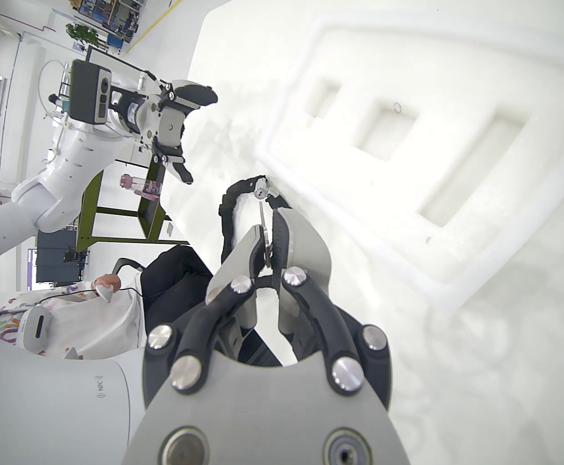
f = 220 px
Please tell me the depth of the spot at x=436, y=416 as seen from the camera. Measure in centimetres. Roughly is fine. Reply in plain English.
The spot at x=436, y=416 appears at a camera distance of 20 centimetres.
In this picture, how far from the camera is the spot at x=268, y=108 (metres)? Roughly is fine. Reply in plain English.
The range from the camera to the spot at x=268, y=108 is 0.37 metres.
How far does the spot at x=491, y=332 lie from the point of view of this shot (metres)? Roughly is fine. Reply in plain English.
The distance between the lens and the spot at x=491, y=332 is 0.17 metres.
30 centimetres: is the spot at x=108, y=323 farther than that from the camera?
Yep.
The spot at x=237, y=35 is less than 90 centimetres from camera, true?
Yep.
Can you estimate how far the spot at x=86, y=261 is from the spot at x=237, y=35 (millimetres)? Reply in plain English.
Measured in 3D, the distance from the spot at x=237, y=35 to the spot at x=86, y=261 is 6625 millimetres.
